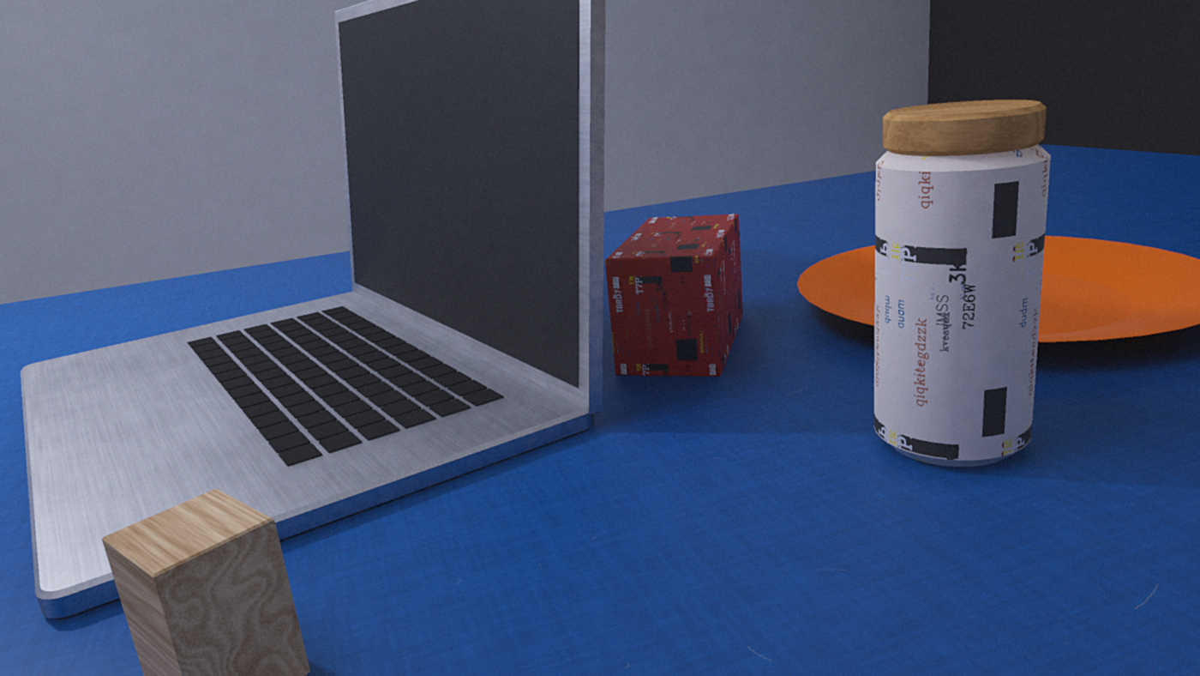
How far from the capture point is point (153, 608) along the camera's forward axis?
23.6cm

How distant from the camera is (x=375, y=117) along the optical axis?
1.992 ft

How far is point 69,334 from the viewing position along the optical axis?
701mm

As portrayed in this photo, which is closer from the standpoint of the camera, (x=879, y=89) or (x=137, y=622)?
(x=137, y=622)

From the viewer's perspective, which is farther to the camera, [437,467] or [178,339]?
[178,339]

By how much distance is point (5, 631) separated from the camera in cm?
30.6

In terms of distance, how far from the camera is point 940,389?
0.34 metres

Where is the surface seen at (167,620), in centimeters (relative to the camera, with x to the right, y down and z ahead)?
(-11.7, 7.6, 23.2)

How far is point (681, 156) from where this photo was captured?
3.67 metres

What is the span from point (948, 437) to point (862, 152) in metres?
4.10

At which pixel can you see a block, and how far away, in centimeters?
(207, 591), 23.9 centimeters

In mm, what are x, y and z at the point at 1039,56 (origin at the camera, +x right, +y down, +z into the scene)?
(1915, -1228, 3745)

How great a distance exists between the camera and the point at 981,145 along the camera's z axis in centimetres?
31.2

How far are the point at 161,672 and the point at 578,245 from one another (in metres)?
0.24

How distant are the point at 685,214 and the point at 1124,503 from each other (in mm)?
683

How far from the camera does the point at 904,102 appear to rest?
4.23 metres

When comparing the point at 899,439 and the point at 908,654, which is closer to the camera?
the point at 908,654

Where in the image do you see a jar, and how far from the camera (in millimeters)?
[959,278], 326 millimeters

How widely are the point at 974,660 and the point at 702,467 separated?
14.9cm
